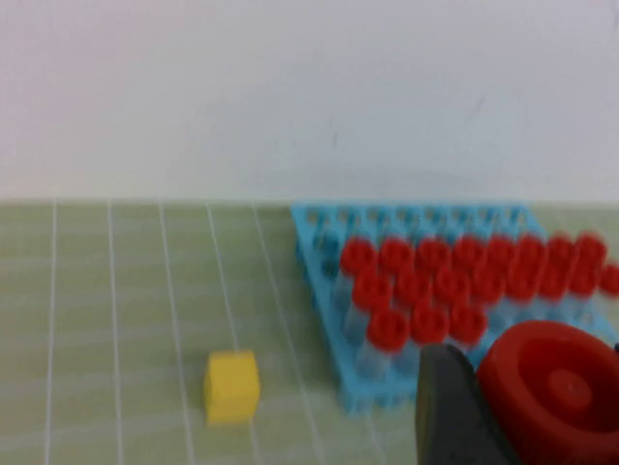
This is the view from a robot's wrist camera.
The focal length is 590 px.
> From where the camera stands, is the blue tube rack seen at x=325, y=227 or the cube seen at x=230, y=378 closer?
cube
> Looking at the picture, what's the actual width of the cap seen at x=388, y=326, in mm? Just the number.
30
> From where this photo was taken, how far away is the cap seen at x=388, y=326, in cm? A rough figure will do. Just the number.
43
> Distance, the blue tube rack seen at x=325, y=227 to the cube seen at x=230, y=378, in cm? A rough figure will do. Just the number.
19
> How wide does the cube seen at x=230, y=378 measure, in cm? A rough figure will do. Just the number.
5
